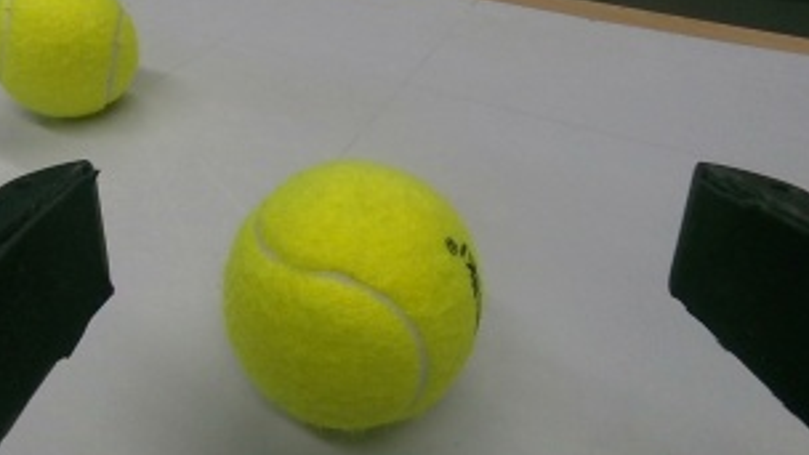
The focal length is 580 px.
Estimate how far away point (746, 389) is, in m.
0.17
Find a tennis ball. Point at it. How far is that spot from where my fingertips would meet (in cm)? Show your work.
Where the fingertips would meet: pixel (385, 198), depth ≈ 11.2 cm
Tennis ball: pixel (349, 275), depth ≈ 12.0 cm
Ahead = object depth - fingertip depth = 12.0 - 11.2 = 0.8 cm
Right of the fingertips ≈ -0.7 cm
Down from the fingertips ≈ 1.6 cm
Distance = √(ahead² + right² + down²) = √(0.8² + (-0.7)² + 1.6²) = 1.9 cm
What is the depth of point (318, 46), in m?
0.35
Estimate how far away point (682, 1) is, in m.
1.42
